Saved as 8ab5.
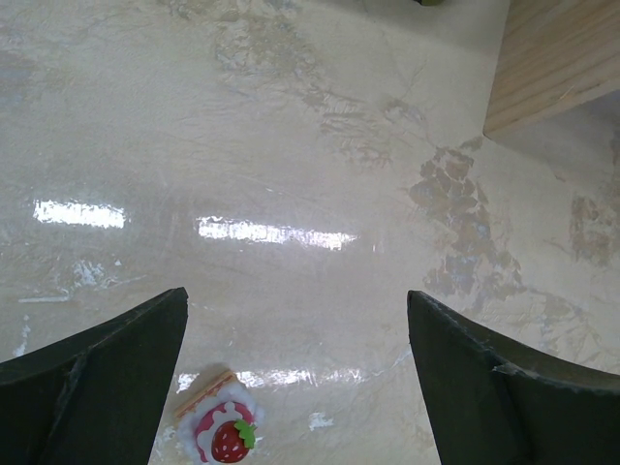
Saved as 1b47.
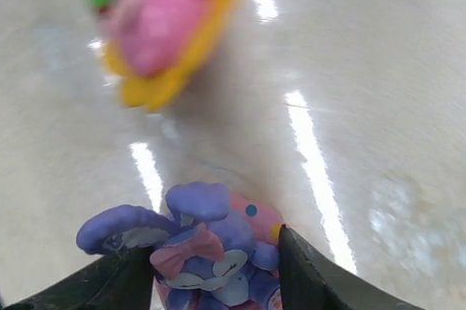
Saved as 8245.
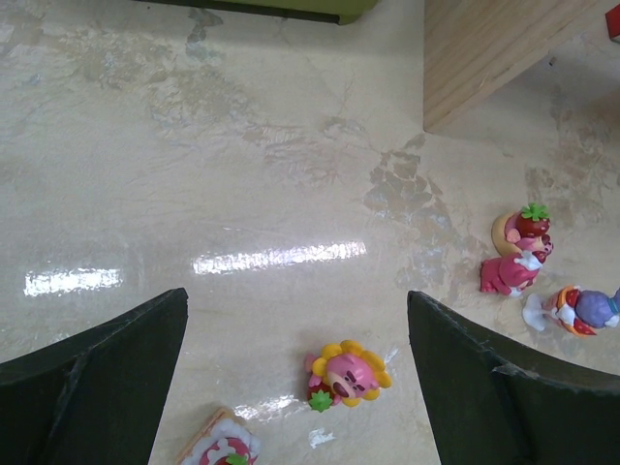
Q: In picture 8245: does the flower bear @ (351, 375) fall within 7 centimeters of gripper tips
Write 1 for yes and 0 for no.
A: 0
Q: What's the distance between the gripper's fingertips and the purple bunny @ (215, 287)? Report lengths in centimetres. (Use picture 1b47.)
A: Straight-line range from the fingertips to the purple bunny @ (215, 287): 2.4 centimeters.
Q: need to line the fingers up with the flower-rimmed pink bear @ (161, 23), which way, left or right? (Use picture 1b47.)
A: Compared with the jaws, the flower-rimmed pink bear @ (161, 23) is off to the left.
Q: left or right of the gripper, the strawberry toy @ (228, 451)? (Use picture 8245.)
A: Compared with the jaws, the strawberry toy @ (228, 451) is off to the left.
